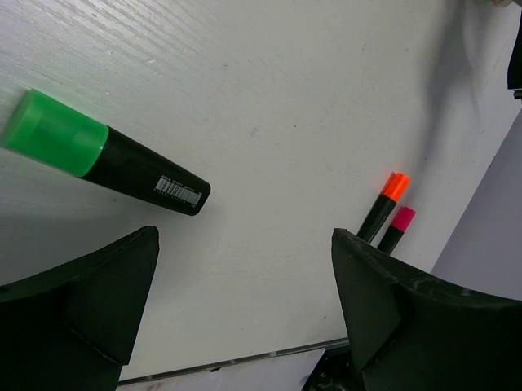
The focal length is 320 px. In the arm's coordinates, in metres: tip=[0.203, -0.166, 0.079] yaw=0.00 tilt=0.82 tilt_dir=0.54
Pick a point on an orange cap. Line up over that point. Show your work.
Orange cap: at (397, 185)
Going straight down, the gripper lands at: (182, 194)
Error right in the image ≈ 0.269 m
Error up in the image ≈ -0.079 m (measured parallel to the ground, though from here the point appears above the landing spot)
Image right, in the arm's axes = (cos(yaw), sin(yaw)) = (cos(0.00), sin(0.00)) = (1.000, 0.000)
Image up, in the arm's axes = (-sin(yaw), cos(yaw)) = (0.000, 1.000)
Move = error right × image right + error up × image up = 0.269 × (1.000, 0.000) + (-0.079) × (0.000, 1.000) = (0.269, -0.079) m
Goal = tip + move = (0.203, -0.166) + (0.269, -0.079) = (0.472, -0.245) m
Distance to move = √(0.269² + (-0.079)²) = 0.280 m
Lined up before moving (within 0.02 m)? 0.280 ≥ 0.02, so no
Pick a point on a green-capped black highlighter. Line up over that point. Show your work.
Green-capped black highlighter: at (46, 130)
Going straight down, the gripper lands at: (182, 194)
Error right in the image ≈ -0.057 m
Error up in the image ≈ 0.050 m
Image right, in the arm's axes = (cos(yaw), sin(yaw)) = (cos(0.00), sin(0.00)) = (1.000, 0.000)
Image up, in the arm's axes = (-sin(yaw), cos(yaw)) = (0.000, 1.000)
Move = error right × image right + error up × image up = -0.057 × (1.000, 0.000) + 0.050 × (0.000, 1.000) = (-0.057, 0.050) m
Goal = tip + move = (0.203, -0.166) + (-0.057, 0.050) = (0.146, -0.116) m
Distance to move = √((-0.057)² + 0.050²) = 0.076 m
Lined up before moving (within 0.02 m)? 0.076 ≥ 0.02, so no
